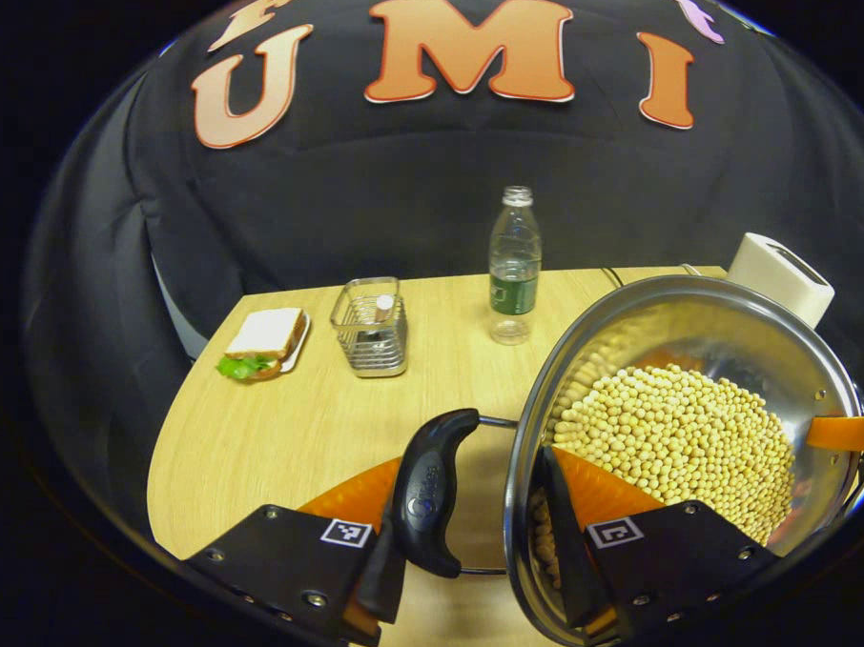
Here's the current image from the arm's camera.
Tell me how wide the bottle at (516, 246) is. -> 0.059 m
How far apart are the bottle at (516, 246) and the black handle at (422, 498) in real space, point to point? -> 0.292 m
